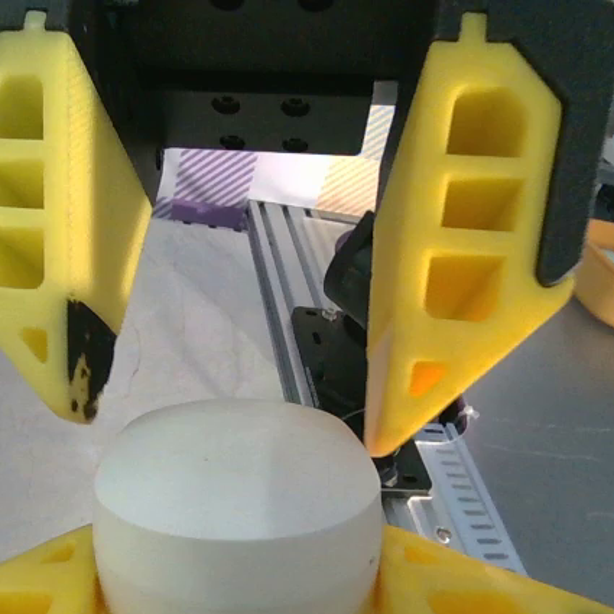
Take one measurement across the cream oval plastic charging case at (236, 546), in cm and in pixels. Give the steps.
Real span ≈ 3.6 cm
Edges: (94, 546), (380, 546)
Apparent span = 380 − 94 = 286 px
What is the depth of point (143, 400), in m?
0.410
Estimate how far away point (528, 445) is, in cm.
47.1
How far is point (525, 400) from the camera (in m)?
0.516
